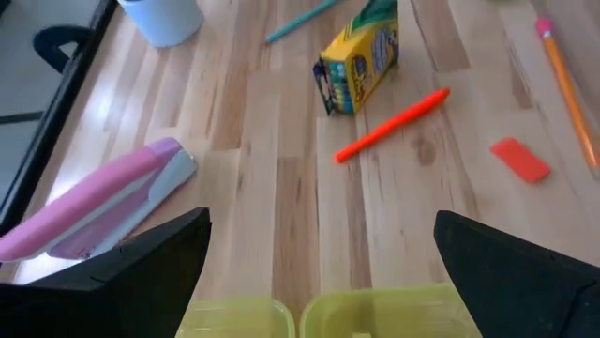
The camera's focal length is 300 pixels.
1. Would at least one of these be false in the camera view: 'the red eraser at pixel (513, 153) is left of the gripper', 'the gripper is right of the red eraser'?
yes
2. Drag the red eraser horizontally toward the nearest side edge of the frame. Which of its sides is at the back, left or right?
left
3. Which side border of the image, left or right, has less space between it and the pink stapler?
left
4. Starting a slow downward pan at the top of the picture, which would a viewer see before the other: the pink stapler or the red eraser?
the red eraser
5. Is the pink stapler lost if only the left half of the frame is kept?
no
